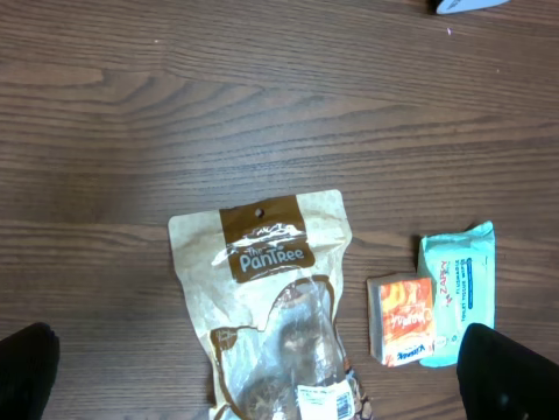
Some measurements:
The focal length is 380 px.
- Say the depth of the spot at (500, 69). Give it in inches.
- It's about 15.3 inches away.
- Say the depth of the spot at (133, 365). Give it in inches.
- It's about 12.1 inches away.
- Say the depth of the spot at (121, 110). Give it in inches.
- It's about 11.6 inches away.
- Say the depth of the spot at (44, 221). Give it in inches.
- It's about 11.1 inches away.
- Say the depth of the spot at (482, 137). Give it in inches.
- It's about 15.2 inches away.
- Say the depth of the spot at (508, 333). Give it in inches.
- It's about 16.1 inches away.
- How far back from the lens is the spot at (124, 26) in inches?
- About 11.5 inches from the camera.
